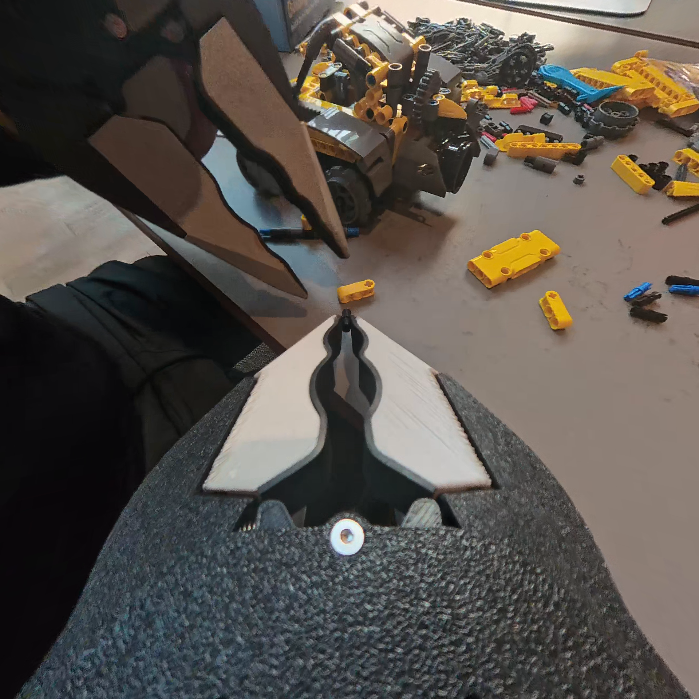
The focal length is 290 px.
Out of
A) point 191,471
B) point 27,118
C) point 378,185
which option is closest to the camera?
point 191,471

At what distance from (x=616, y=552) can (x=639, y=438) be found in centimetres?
5.4

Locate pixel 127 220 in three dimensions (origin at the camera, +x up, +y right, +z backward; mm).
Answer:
(563, -967, -1276)

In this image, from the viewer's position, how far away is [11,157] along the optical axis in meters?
0.192

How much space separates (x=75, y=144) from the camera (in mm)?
103

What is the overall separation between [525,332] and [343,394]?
11.2cm

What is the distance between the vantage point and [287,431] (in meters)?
0.076

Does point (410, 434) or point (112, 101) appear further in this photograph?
point (112, 101)

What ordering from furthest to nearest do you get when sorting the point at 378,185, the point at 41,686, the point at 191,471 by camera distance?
1. the point at 378,185
2. the point at 191,471
3. the point at 41,686

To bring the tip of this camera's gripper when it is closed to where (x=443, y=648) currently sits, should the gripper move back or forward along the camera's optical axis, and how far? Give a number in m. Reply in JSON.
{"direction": "back", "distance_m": 0.113}

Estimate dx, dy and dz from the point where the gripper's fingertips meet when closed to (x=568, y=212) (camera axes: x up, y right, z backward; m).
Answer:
(0.087, 0.162, -0.064)

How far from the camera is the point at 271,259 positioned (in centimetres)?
14.2

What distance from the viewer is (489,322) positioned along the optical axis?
17.5cm

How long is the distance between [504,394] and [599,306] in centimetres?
8.9

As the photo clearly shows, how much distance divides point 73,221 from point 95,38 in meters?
1.708

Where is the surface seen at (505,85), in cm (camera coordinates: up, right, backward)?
(27.8, 16.5, -30.9)

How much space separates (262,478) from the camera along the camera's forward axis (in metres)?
0.065

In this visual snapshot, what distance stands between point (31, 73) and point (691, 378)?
0.996ft

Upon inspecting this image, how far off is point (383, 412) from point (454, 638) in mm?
48

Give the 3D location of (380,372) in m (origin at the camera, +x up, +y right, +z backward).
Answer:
(-0.008, 0.011, -0.098)

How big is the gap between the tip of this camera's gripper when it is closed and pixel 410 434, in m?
0.086

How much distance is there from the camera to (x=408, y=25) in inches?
15.22

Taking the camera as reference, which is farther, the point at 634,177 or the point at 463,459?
the point at 634,177

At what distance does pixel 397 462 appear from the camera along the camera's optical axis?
0.069 m

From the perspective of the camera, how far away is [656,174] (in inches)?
8.74

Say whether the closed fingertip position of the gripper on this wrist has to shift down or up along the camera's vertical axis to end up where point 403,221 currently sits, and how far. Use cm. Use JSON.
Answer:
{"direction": "up", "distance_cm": 8.2}
